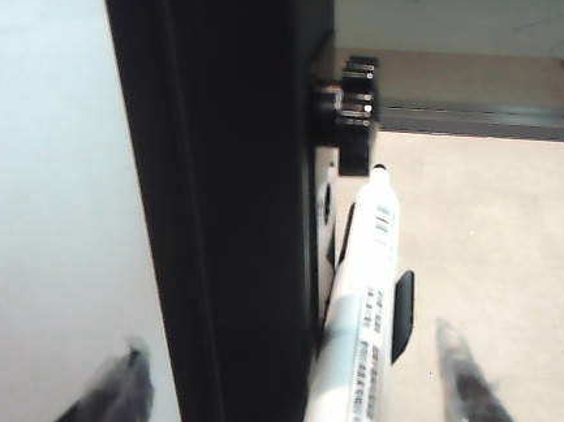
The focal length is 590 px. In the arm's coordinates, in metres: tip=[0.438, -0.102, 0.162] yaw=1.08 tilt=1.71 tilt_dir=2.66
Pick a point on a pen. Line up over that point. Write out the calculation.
Pen: pixel (364, 302)
Spot straight below the gripper: (295, 417)
Error right in the image ≈ 0.012 m
Error up in the image ≈ 0.027 m
Image right, in the arm's axes = (cos(yaw), sin(yaw)) = (cos(1.08), sin(1.08)) = (0.471, 0.882)
Image up, in the arm's axes = (-sin(yaw), cos(yaw)) = (-0.882, 0.471)
Move = error right × image right + error up × image up = 0.012 × (0.471, 0.882) + 0.027 × (-0.882, 0.471) = (-0.018, 0.023) m
Target = tip + move = (0.438, -0.102) + (-0.018, 0.023) = (0.420, -0.079) m
Distance to move = √((-0.018)² + 0.023²) = 0.029 m
Lined up before moving (within 0.02 m)? 0.029 ≥ 0.02, so no
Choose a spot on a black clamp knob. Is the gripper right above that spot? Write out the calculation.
Black clamp knob: pixel (351, 98)
Spot straight below the gripper: (295, 417)
Error right in the image ≈ 0.008 m
Error up in the image ≈ 0.020 m
Image right, in the arm's axes = (cos(yaw), sin(yaw)) = (cos(1.08), sin(1.08)) = (0.471, 0.882)
Image up, in the arm's axes = (-sin(yaw), cos(yaw)) = (-0.882, 0.471)
Move = error right × image right + error up × image up = 0.008 × (0.471, 0.882) + 0.020 × (-0.882, 0.471) = (-0.014, 0.016) m
Target = tip + move = (0.438, -0.102) + (-0.014, 0.016) = (0.424, -0.086) m
Distance to move = √((-0.014)² + 0.016²) = 0.021 m
Lined up (within 0.02 m)? 0.021 ≥ 0.02, so no
